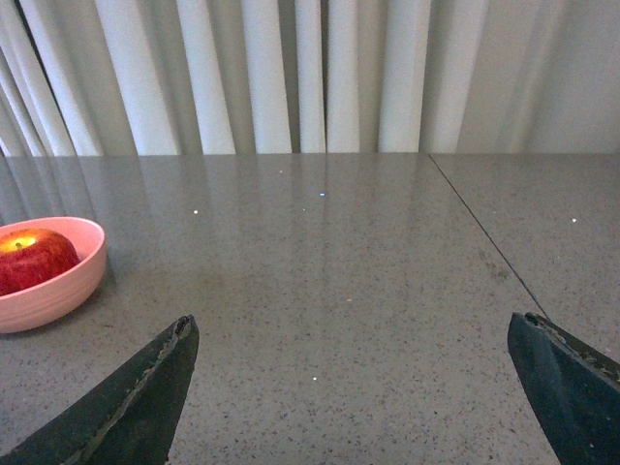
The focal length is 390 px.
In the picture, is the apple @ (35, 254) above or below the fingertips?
above
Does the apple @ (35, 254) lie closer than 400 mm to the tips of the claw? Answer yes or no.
yes
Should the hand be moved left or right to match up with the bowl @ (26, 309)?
left
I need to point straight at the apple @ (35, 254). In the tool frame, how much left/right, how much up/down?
left: 8.9 in / down: 3.7 in
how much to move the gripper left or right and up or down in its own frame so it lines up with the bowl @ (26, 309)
left: 8.4 in / down: 4.4 in
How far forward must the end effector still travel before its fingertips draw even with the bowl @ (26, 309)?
5.3 in
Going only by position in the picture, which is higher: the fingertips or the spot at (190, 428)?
the fingertips
